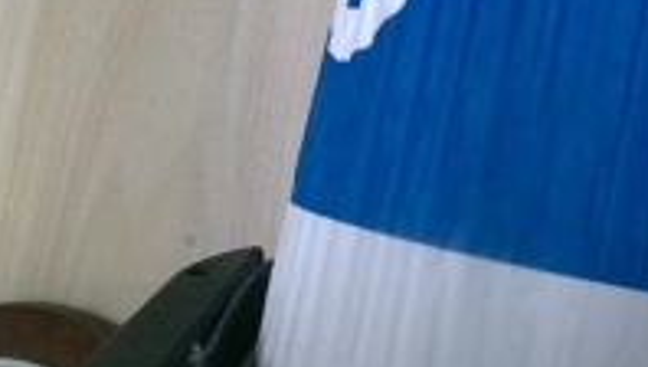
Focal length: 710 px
[request] From this vantage point, how far off is point (351, 270)?
(A) 0.065m
(B) 0.109m
[reply] A
[request] From this vantage point, how far off is point (139, 194)?
(A) 0.218m
(B) 0.370m
[reply] A
[request] From this vantage point, how far off is point (453, 67)?
(A) 0.033m
(B) 0.060m
[reply] B
